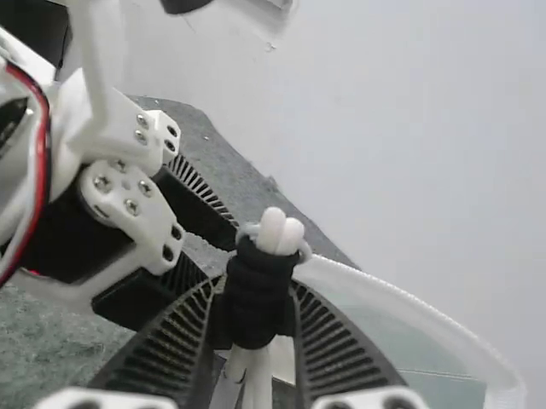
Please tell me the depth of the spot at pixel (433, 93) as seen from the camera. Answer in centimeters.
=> 45.4
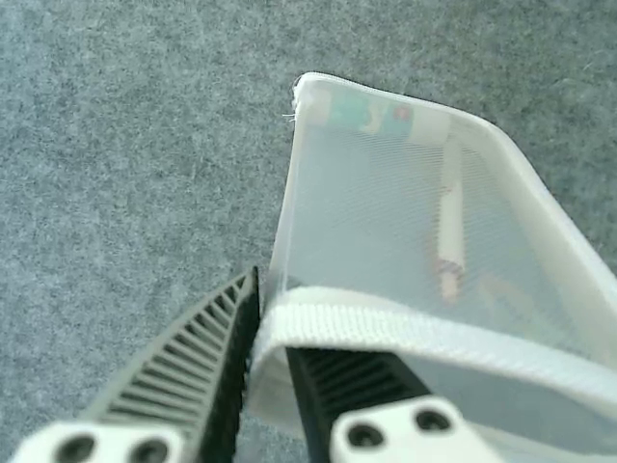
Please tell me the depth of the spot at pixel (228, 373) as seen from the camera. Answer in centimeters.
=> 9.5
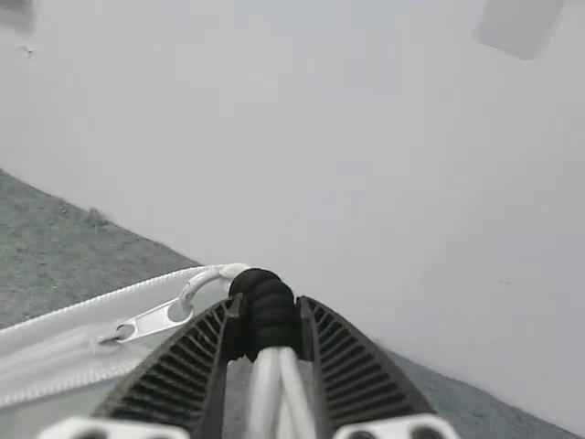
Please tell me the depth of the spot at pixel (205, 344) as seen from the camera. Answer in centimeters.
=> 10.3
